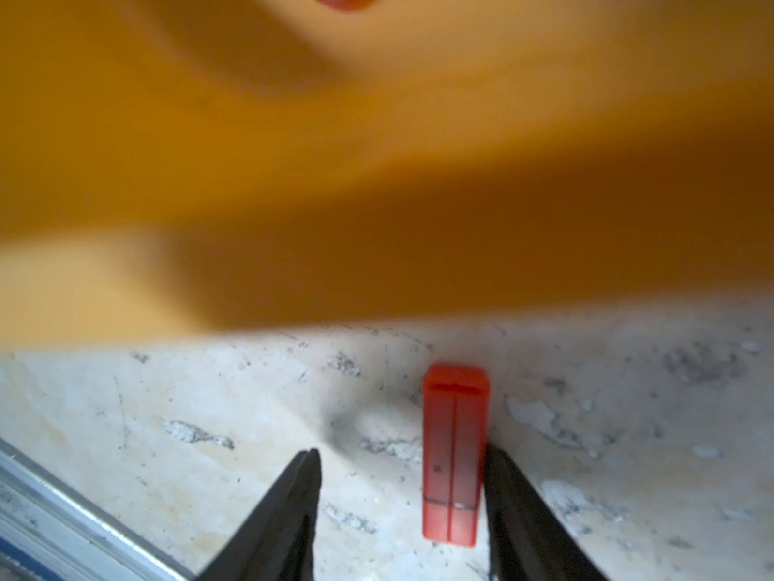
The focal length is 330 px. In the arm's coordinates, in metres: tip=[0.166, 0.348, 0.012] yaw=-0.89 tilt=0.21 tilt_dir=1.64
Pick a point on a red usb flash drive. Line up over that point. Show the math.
Red usb flash drive: pixel (454, 452)
Where the gripper would land: (406, 460)
Offset right in the picture ≈ 0.013 m
Offset up in the picture ≈ 0.015 m
Picture right, in the arm's axes = (cos(yaw), sin(yaw)) = (cos(-0.89), sin(-0.89)) = (0.629, -0.777)
Picture up, in the arm's axes = (-sin(yaw), cos(yaw)) = (0.777, 0.629)
Move = offset right * picture right + offset up * picture up = 0.013 * (0.629, -0.777) + 0.015 * (0.777, 0.629) = (0.020, -0.001) m
Target = tip + move = (0.166, 0.348) + (0.020, -0.001) = (0.186, 0.347) m
Length of the move = sqrt(0.020^2 + (-0.001)^2) = 0.02002 m
Already lined up (within 0.02 m)? 0.02002 >= 0.02, so no
